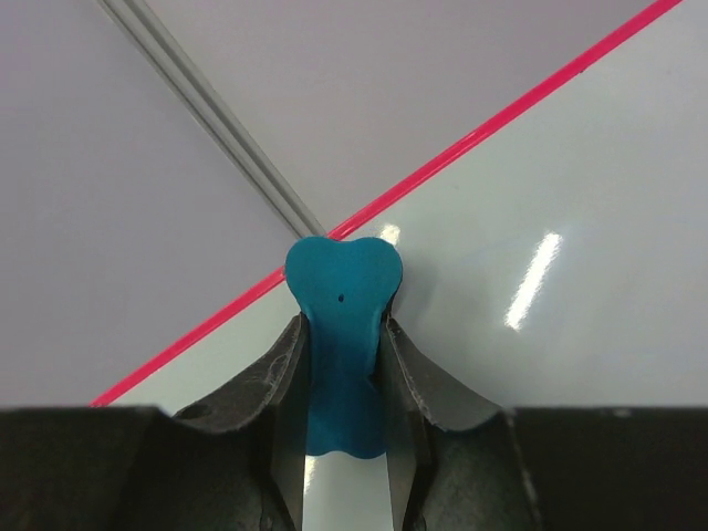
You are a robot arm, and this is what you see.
**Could you estimate how far the blue eraser near (343, 281) is from the camera?**
The depth at the blue eraser near (343, 281) is 132 millimeters.

**Say the depth of the spot at pixel (165, 368).**
The depth of the spot at pixel (165, 368) is 179 millimeters.

**How do the spot at pixel (505, 345) and the spot at pixel (280, 63) compare, which is closer to the camera?**
When the spot at pixel (505, 345) and the spot at pixel (280, 63) are compared by distance to the camera, the closer is the spot at pixel (505, 345).

**Which one's further back, the spot at pixel (207, 152) or the spot at pixel (77, 303)?**
Of the spot at pixel (207, 152) and the spot at pixel (77, 303), the one farther from the camera is the spot at pixel (207, 152).

**How far does the spot at pixel (18, 138) lie from the point of view of this shot?**
Looking through the camera, the spot at pixel (18, 138) is about 413 millimeters away.

**Quick one: depth of the spot at pixel (329, 409)?**
The range from the camera to the spot at pixel (329, 409) is 135 millimeters.

**Distance from the spot at pixel (505, 345) to the spot at pixel (77, 303)?**
The real-world distance between the spot at pixel (77, 303) and the spot at pixel (505, 345) is approximately 451 millimeters.

